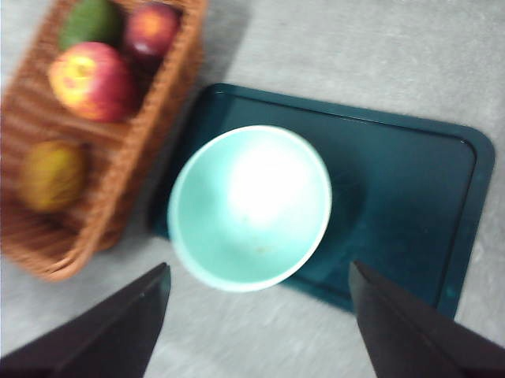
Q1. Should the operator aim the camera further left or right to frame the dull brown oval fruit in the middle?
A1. left

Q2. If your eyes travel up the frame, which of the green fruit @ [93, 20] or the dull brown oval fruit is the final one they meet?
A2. the green fruit

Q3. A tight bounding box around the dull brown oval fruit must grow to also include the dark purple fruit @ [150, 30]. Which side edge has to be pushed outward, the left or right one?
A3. right

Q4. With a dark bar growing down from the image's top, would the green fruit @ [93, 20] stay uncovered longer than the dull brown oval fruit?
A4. no

